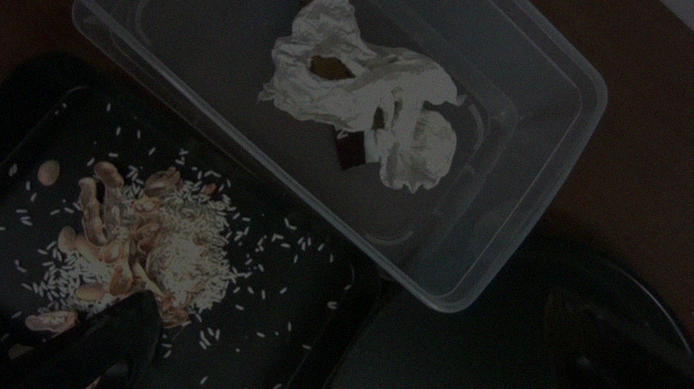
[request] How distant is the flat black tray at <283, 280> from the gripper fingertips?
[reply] I'd put it at 21.2 cm.
